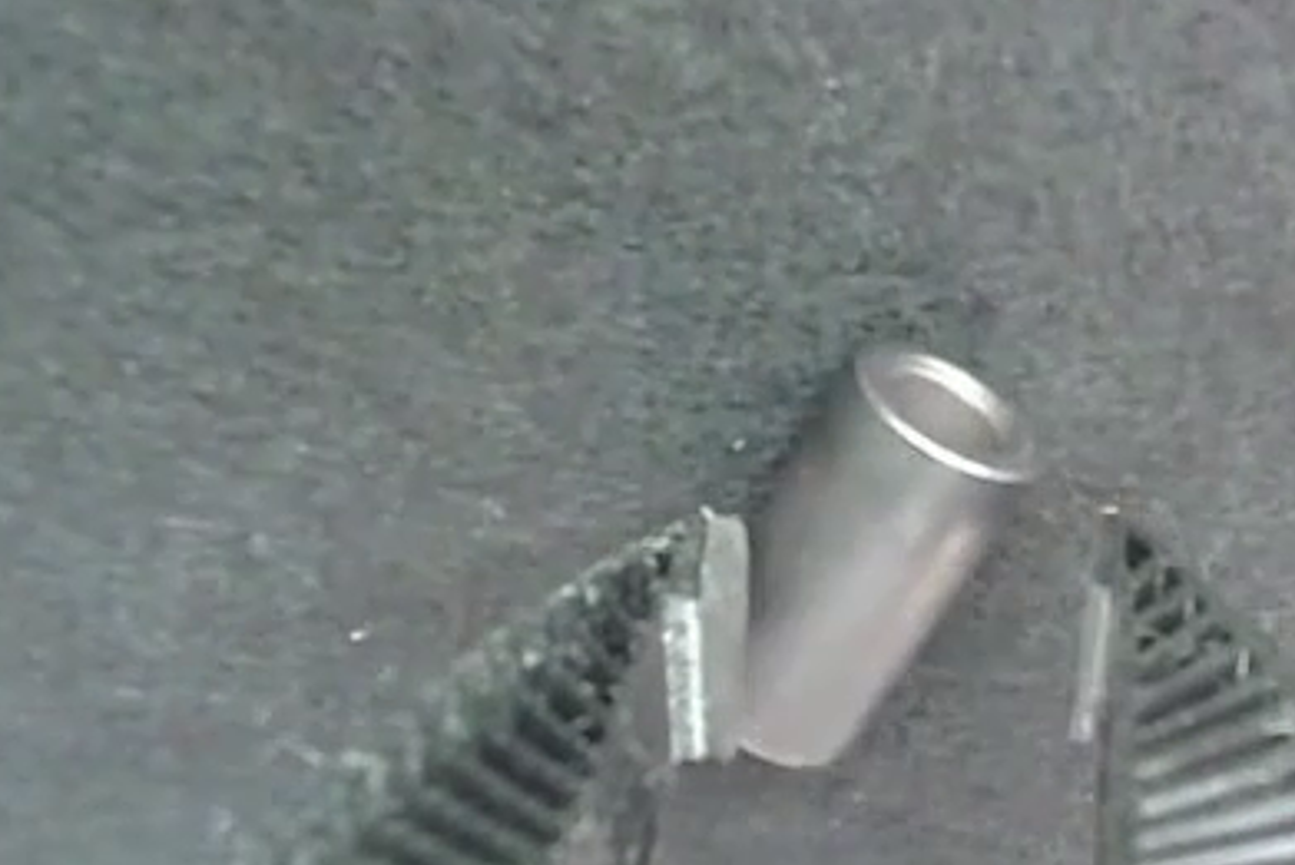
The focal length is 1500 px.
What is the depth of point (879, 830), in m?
0.162
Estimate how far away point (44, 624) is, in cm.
14.7
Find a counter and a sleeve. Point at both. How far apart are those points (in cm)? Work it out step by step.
Counter: at (240, 57), depth ≈ 11.9 cm
Sleeve: at (869, 588), depth ≈ 12.9 cm
Gap across the image ≈ 6.7 cm
Depth gap = 12.9 − 11.9 = 1.0 cm
Straight-line distance = √(gap across the image² + depth gap²) = √(6.7² + 1.0²) = 6.8 cm
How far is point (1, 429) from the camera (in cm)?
13.6
